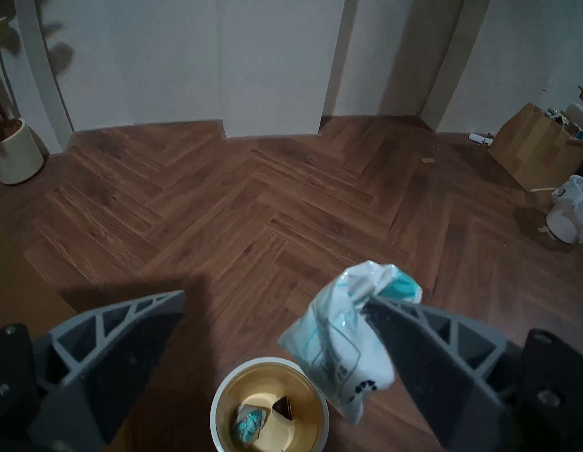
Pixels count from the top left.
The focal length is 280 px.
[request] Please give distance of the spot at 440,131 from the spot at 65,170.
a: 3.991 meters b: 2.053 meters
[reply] b
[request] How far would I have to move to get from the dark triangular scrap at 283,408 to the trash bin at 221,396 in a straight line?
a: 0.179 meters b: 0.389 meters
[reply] a
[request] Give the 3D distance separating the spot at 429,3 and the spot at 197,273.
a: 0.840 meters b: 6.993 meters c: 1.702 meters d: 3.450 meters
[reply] c
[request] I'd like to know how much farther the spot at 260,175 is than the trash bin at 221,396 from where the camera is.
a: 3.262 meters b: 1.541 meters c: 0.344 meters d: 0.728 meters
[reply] d
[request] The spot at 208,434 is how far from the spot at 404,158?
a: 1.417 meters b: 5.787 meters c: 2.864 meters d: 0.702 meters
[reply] a
